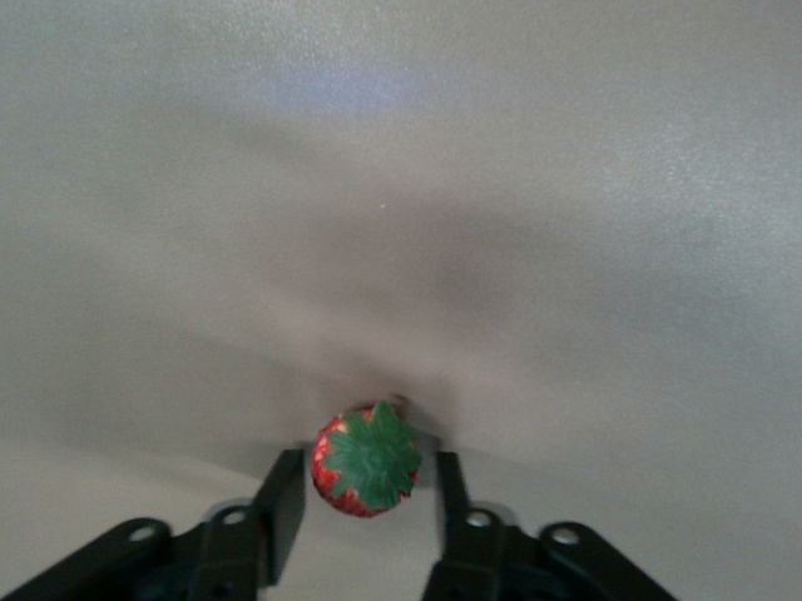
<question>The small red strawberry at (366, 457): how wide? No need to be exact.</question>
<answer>0.03 m</answer>
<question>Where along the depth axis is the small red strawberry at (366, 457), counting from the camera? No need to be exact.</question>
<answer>0.13 m</answer>
